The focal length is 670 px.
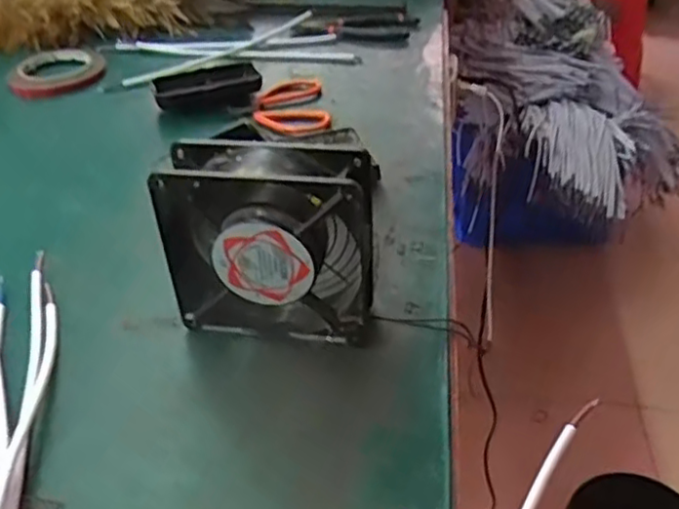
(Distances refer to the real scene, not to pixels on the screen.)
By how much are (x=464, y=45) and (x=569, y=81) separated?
268 mm

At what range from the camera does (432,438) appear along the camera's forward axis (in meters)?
0.370

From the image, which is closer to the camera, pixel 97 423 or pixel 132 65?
pixel 97 423

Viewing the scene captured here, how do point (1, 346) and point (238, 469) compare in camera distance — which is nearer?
point (238, 469)

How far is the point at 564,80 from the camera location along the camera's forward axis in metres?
1.374

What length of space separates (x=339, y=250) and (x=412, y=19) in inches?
21.48

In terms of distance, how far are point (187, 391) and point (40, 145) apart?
0.384 meters

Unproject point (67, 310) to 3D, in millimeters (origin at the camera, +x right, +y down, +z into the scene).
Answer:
(-187, 39, 463)

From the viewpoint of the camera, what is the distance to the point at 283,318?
1.431ft

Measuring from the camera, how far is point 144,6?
900 mm

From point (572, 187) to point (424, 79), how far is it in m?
0.630

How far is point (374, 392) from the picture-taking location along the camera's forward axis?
15.80 inches

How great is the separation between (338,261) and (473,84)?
0.464 m

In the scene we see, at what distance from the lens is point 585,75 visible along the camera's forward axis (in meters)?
1.416

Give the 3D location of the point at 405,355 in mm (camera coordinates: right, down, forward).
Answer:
(41, 63, 417)

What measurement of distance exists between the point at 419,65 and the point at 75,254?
455 mm

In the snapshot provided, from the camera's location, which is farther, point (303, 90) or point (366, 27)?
point (366, 27)

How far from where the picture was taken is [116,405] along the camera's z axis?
398mm

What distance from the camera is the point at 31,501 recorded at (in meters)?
0.346

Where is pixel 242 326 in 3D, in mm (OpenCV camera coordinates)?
(-63, 47, 439)

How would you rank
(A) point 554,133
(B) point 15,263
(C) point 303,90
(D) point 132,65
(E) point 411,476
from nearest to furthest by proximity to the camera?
1. (E) point 411,476
2. (B) point 15,263
3. (C) point 303,90
4. (D) point 132,65
5. (A) point 554,133

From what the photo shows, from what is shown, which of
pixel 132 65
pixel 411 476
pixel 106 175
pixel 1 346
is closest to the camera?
pixel 411 476

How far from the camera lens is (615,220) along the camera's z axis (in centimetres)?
141.3
